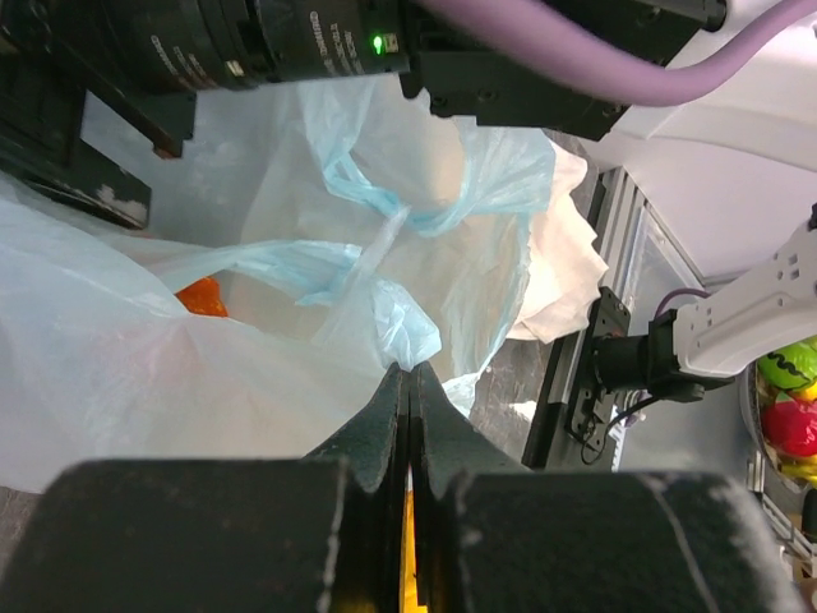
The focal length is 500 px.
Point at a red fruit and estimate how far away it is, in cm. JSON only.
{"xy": [789, 422], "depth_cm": 74.7}
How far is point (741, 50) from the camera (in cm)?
14.1
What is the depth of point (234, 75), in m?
0.180
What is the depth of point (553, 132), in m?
0.632
